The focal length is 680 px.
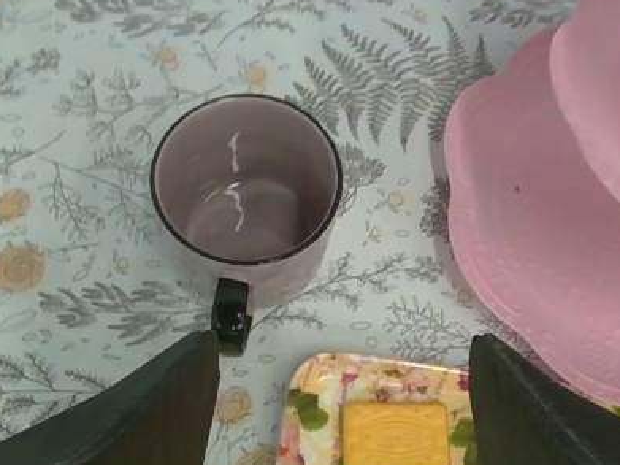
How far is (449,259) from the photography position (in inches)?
15.86

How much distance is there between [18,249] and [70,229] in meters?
0.030

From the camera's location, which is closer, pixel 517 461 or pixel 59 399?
pixel 517 461

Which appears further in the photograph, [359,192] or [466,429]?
[359,192]

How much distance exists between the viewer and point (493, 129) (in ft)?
1.407

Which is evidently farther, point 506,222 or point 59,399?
point 506,222

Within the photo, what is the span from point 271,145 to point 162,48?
0.131m

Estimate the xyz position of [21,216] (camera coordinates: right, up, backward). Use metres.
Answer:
(-0.163, 0.009, -0.398)

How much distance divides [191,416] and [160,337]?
0.834 feet

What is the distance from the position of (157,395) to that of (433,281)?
0.306m

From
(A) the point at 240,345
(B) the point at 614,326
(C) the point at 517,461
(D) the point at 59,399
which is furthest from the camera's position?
(B) the point at 614,326

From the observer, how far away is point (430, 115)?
0.442m

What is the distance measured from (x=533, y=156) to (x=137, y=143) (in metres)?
0.247

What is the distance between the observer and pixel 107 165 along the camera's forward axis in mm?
413

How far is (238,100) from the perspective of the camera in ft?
1.101

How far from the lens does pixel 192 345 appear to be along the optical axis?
0.135 meters

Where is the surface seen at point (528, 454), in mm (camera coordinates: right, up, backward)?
(32, -33, -97)

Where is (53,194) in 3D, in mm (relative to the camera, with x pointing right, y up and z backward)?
(-147, 21, -404)

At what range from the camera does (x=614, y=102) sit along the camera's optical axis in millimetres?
322

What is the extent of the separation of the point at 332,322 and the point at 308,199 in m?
0.071

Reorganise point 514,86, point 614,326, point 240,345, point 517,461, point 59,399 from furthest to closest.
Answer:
1. point 514,86
2. point 614,326
3. point 59,399
4. point 240,345
5. point 517,461

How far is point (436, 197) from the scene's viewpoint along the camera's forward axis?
41.9 cm

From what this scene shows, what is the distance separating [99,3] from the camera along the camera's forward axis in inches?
18.05
